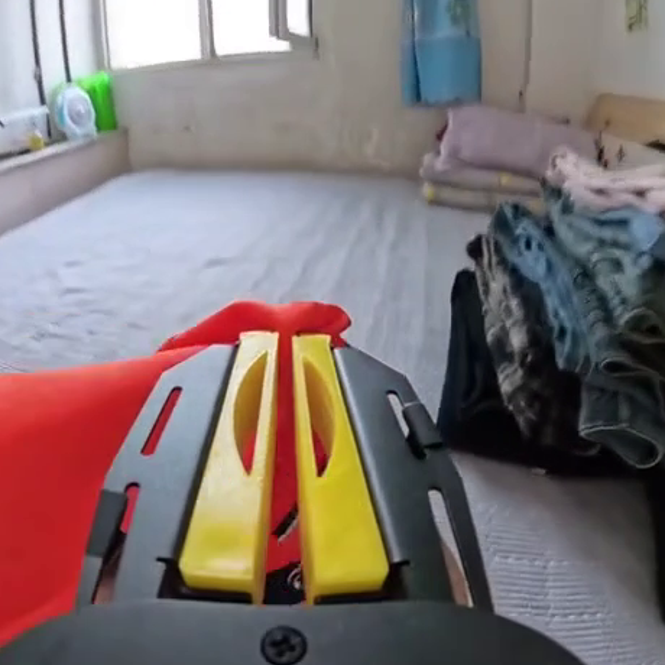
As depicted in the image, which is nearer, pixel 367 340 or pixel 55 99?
pixel 367 340

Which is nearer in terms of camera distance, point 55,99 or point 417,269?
point 417,269

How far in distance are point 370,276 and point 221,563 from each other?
1.018 metres

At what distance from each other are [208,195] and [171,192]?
229mm

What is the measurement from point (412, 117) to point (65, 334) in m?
1.894

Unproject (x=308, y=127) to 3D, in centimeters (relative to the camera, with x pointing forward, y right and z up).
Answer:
(205.3, -11.4, 111.1)

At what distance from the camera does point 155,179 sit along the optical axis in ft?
6.661

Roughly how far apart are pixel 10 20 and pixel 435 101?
2.389 m

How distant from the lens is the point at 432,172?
5.263 feet

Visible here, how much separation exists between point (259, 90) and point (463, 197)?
1.278 m

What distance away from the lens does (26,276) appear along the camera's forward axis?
1035 mm

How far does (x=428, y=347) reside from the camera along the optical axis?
2.603 feet

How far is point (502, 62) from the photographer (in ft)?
5.547

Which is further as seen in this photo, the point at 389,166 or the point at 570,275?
the point at 389,166

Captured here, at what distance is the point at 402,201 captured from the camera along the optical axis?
5.458ft

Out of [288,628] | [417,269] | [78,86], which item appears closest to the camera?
[288,628]

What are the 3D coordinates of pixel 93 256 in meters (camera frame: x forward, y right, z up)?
(1.160, -0.770, 0.249)

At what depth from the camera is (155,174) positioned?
85.09 inches

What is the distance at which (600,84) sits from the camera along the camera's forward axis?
1.589 m

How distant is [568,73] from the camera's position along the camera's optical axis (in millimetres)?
1616

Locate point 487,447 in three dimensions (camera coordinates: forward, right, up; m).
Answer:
(0.556, 0.227, -0.164)

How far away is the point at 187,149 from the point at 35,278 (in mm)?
1515

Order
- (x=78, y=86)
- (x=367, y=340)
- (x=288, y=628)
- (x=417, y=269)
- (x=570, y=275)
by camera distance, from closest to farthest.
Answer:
(x=288, y=628) < (x=570, y=275) < (x=367, y=340) < (x=417, y=269) < (x=78, y=86)
